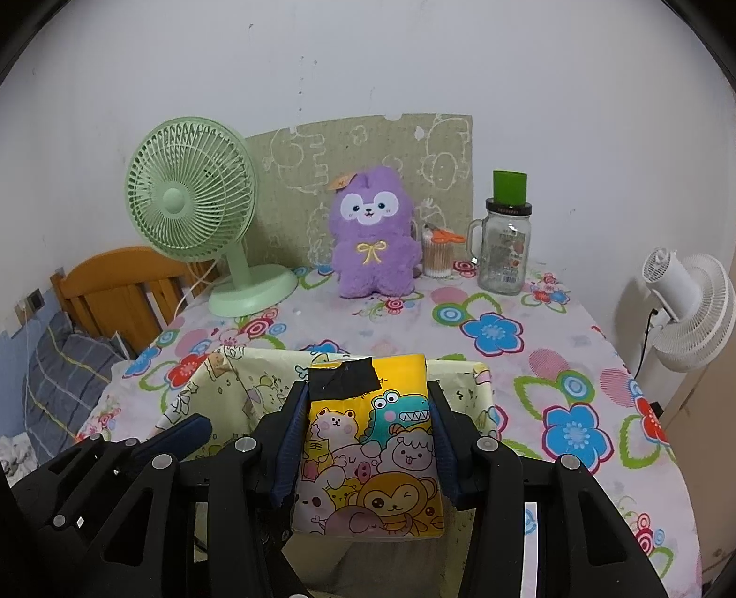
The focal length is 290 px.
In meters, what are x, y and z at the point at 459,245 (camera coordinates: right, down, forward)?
(0.153, -0.091, 0.461)

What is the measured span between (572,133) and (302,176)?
0.53m

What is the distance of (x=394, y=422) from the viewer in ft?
0.31

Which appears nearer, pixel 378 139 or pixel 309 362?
pixel 309 362

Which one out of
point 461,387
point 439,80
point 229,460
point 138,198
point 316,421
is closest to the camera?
point 229,460

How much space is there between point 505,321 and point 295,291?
341 mm

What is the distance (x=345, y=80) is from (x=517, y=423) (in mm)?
556

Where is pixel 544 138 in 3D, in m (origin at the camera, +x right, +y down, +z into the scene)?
(0.327, -0.305, 0.403)

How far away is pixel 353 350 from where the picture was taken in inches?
13.39

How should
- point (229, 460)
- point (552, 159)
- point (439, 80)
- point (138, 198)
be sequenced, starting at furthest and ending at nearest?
1. point (552, 159)
2. point (439, 80)
3. point (138, 198)
4. point (229, 460)

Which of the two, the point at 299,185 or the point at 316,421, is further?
the point at 299,185

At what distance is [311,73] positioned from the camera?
39.4cm

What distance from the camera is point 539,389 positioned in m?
0.25

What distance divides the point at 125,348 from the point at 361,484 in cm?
102.1

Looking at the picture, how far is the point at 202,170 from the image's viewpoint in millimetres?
292

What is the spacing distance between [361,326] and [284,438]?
304mm

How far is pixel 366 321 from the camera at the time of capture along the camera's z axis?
15.37 inches

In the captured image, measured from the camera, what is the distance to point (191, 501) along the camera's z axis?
0.06 meters

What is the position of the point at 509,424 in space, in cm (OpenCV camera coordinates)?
(12.8, 11.1, 22.0)

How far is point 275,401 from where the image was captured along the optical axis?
0.681 ft

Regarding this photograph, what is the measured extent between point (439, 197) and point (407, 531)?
1.681 feet

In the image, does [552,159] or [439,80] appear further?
[552,159]

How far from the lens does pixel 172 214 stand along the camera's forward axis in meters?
0.30
